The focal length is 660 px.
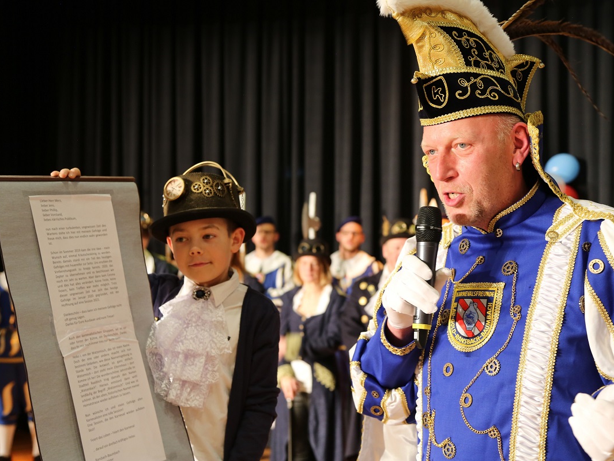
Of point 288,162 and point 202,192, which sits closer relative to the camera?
point 202,192

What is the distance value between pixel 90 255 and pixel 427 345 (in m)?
0.87

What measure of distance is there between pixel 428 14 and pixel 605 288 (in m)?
0.72

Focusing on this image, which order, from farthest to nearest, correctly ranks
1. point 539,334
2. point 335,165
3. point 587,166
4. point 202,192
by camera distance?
point 335,165
point 587,166
point 202,192
point 539,334

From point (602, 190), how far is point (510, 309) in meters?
4.48

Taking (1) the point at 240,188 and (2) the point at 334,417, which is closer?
(1) the point at 240,188

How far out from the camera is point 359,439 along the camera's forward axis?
470cm

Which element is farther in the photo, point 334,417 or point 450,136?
point 334,417

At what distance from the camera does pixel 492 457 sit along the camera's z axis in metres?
1.37

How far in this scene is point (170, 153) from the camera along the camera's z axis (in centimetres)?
689

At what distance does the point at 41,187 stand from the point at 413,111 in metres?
5.02

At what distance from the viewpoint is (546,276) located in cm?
140

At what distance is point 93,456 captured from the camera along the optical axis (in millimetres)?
1568

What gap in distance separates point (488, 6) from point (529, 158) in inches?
188

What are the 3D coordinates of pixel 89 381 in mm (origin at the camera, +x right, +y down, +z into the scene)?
(-526, 365, 1606)

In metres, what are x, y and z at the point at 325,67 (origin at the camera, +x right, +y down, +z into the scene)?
(0.18, -1.61, 6.58)

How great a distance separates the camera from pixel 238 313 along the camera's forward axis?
6.89 ft

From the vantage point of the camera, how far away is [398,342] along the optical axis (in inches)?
60.1

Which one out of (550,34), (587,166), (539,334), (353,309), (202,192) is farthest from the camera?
(587,166)

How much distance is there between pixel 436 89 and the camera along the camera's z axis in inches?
59.3

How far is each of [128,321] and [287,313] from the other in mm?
3079

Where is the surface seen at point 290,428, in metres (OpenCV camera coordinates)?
(-0.12, 1.39, 4.65)

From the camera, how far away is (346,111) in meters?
6.44
